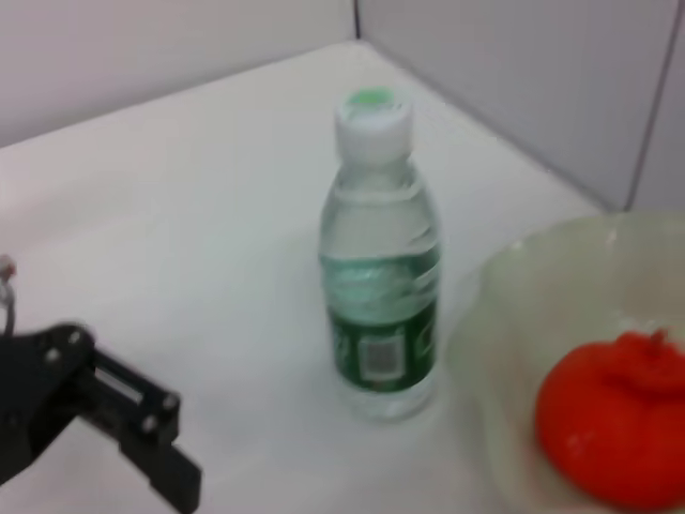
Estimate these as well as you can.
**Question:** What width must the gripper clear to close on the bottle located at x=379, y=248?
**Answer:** Somewhere near 5.7 cm.

